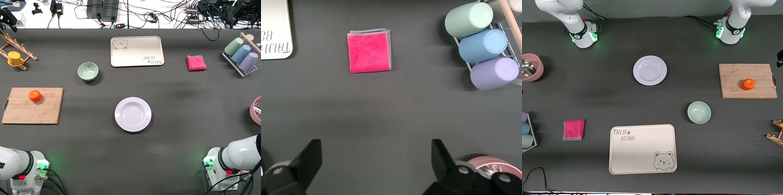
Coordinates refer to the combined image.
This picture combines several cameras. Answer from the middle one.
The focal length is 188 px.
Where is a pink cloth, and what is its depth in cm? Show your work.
Position in the image: (369, 52)
Opposite edges: (368, 29), (371, 71)
Apparent size = sqrt((371 - 368)^2 + (71 - 29)^2) = 42 px
Actual size ≈ 12.1 cm
Distance = focal length * actual size / apparent size = 188 * 12.1 / 42 = 54.2 cm
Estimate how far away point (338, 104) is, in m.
0.586
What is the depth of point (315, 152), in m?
0.141
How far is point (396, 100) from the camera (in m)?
0.576
